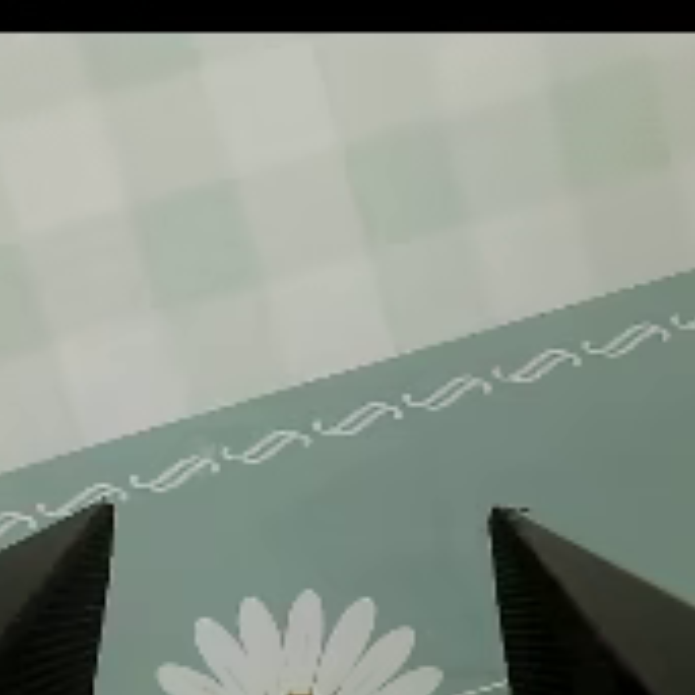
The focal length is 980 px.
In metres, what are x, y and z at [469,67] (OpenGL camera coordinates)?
(0.043, 0.100, -0.353)

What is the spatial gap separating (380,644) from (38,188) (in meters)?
0.207

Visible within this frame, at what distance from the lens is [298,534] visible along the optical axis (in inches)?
14.09

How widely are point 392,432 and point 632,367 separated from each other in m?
0.093

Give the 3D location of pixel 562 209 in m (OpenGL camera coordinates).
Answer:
(0.078, 0.050, -0.361)

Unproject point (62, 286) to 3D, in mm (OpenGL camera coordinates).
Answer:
(-101, 22, -344)

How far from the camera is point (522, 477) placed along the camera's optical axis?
0.366 meters

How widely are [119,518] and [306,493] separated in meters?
0.069

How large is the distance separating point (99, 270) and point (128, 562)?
4.21 inches

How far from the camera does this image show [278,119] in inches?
13.69

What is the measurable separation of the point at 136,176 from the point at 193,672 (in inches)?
7.16

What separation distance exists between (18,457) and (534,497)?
0.626 ft

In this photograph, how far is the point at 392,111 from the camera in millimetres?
352

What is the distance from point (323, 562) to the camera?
1.179 ft

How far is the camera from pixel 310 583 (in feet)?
1.178

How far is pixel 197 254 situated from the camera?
348 mm

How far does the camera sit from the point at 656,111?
1.187ft

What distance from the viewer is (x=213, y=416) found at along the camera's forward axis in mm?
353
